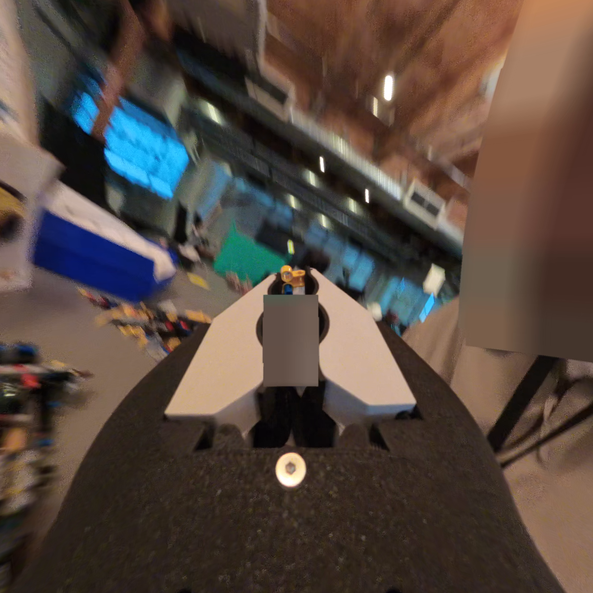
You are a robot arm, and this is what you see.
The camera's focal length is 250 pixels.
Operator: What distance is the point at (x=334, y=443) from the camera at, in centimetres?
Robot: 28.6 cm.
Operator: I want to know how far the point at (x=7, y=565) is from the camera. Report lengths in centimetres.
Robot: 12.3 cm.
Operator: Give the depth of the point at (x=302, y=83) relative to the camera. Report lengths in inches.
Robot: 146.9 in.
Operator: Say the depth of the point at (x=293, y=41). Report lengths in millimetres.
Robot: 3176 mm.
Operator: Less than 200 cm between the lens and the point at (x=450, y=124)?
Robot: No.
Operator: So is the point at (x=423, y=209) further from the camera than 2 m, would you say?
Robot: Yes.
